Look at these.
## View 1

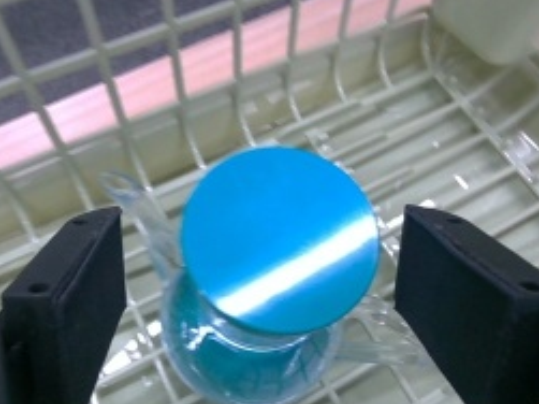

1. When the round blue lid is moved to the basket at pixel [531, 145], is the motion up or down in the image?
up
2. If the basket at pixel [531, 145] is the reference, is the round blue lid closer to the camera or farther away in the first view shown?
closer
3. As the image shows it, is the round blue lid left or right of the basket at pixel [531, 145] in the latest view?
left
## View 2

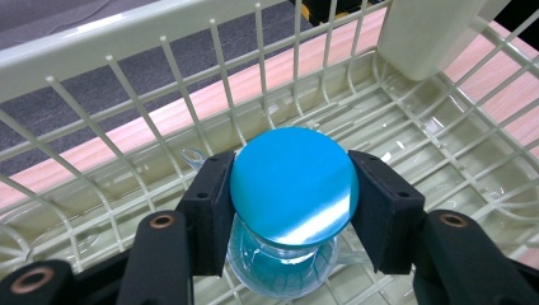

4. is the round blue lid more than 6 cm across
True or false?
false
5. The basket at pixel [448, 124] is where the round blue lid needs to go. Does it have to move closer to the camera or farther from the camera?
farther
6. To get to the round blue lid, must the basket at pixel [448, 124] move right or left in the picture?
left
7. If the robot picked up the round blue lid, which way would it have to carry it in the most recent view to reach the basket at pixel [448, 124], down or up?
up
